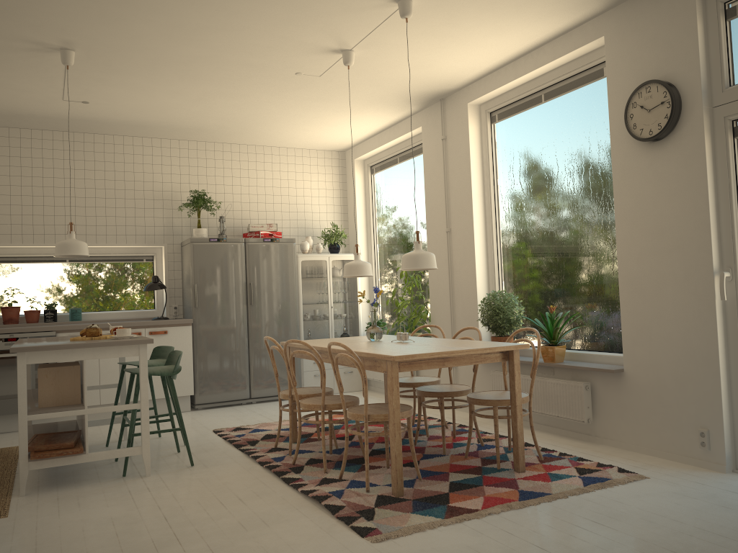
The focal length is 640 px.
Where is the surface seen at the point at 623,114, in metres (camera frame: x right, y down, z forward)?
(1.65, -1.02, 4.14)

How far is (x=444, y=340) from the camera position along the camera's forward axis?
4.23 m

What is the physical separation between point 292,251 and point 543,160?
9.92ft

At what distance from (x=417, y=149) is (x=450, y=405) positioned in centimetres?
267

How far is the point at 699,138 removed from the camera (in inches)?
145

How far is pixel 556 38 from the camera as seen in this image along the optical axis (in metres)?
4.67

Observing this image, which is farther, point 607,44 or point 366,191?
point 366,191

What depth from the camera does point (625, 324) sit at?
4.16 metres

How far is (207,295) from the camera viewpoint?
21.5ft

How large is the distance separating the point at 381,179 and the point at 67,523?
5164 mm

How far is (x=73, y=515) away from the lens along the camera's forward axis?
3.32 m

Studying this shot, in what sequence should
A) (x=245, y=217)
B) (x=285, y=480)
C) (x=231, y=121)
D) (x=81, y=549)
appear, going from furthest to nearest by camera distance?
1. (x=245, y=217)
2. (x=231, y=121)
3. (x=285, y=480)
4. (x=81, y=549)

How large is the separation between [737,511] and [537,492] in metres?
0.92

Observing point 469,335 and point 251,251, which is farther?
point 251,251

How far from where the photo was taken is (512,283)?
5.43 metres

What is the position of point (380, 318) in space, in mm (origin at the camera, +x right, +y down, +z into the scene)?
(141, 555, 7572)

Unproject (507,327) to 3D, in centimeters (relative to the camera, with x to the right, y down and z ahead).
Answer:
(113, 45, 519)

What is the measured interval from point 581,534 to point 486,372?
8.98 feet

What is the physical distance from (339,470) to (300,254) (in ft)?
11.6

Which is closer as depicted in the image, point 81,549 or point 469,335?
point 81,549

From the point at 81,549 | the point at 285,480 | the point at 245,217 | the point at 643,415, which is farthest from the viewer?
the point at 245,217

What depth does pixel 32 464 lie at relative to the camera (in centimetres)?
374

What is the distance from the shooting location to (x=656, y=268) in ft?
12.9
